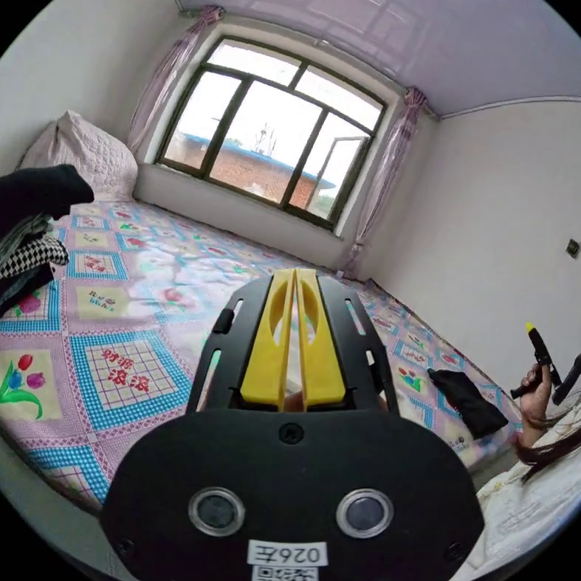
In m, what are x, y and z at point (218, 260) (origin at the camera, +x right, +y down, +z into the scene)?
(-0.414, -0.165, 1.136)

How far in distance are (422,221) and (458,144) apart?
3.047ft

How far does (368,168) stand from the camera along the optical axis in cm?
180.1

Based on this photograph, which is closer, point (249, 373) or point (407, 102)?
point (249, 373)

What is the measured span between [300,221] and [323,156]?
0.779 metres

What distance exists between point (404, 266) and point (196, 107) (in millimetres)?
2679

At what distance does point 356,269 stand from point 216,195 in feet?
5.227

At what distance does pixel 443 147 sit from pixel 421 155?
0.269m

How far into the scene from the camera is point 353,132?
1767 millimetres

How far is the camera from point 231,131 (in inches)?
63.77

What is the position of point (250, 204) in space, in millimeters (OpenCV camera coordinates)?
(-382, -799, 1827)

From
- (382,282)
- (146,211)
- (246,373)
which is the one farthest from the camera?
(382,282)

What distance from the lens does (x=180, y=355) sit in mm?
456

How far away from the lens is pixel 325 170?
1944mm

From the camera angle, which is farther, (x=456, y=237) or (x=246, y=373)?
(x=456, y=237)

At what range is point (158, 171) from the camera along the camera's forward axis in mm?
1553

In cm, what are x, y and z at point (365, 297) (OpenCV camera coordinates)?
(62.3, 6.6, 167.0)

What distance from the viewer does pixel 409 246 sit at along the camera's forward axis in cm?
183.5

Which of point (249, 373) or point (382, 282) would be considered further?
point (382, 282)

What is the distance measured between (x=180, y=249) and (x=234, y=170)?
1.209m

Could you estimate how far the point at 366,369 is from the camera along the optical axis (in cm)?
7.0

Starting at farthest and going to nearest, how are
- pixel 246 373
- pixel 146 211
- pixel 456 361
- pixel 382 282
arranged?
1. pixel 382 282
2. pixel 146 211
3. pixel 456 361
4. pixel 246 373

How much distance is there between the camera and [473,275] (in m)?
1.169
